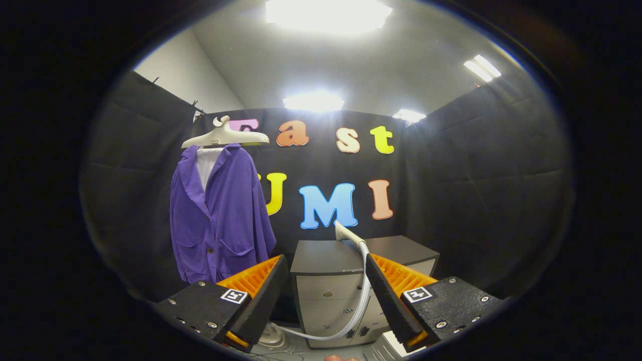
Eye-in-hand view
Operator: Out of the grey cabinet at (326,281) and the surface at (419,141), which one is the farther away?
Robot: The surface at (419,141) is more distant.
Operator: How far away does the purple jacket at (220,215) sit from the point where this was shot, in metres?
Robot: About 0.416 metres from the camera.
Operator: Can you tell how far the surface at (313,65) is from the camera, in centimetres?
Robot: Depth: 180.4 centimetres.
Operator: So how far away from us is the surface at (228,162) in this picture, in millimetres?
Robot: The camera is 454 millimetres from the surface at (228,162).
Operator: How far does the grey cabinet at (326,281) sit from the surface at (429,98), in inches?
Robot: I get 141.7 inches.
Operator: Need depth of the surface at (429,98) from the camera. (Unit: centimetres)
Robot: Its depth is about 229.1 centimetres.
